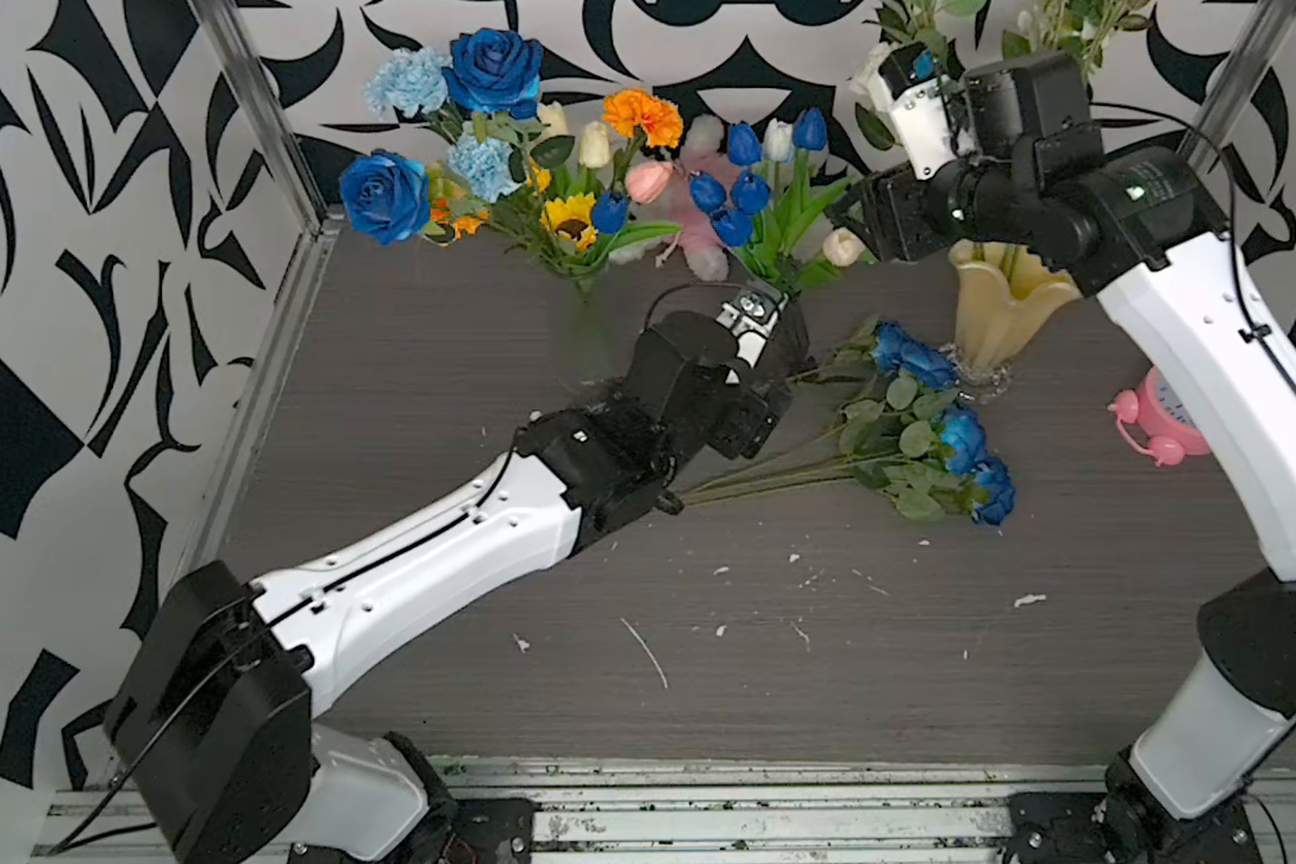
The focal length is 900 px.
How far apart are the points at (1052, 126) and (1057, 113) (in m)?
0.008
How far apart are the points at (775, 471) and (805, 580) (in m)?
0.118
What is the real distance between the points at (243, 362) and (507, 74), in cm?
67.9
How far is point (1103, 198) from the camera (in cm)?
49.7
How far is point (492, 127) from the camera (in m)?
0.666
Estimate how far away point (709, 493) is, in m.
0.953
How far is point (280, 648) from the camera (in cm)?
42.7
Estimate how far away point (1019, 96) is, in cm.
54.7
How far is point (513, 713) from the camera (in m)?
0.840
